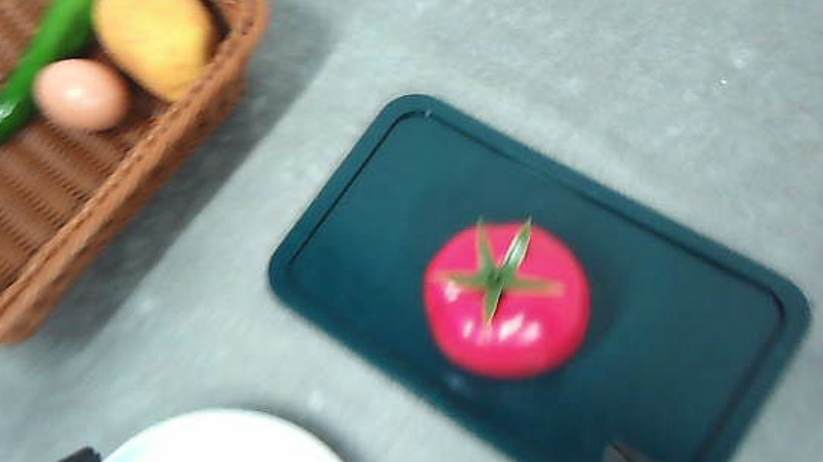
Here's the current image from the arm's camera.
Going straight from the dark green tray near (680, 360) to the pale peach-pink fruit near (80, 92) covers 37 centimetres.
Width-wise, the dark green tray comes in at 16 centimetres.
A gripper closing on the pale peach-pink fruit near (80, 92) needs an opening of about 6 centimetres.
The orange-yellow fruit near (151, 27) lies at roughly 39 centimetres from the camera.
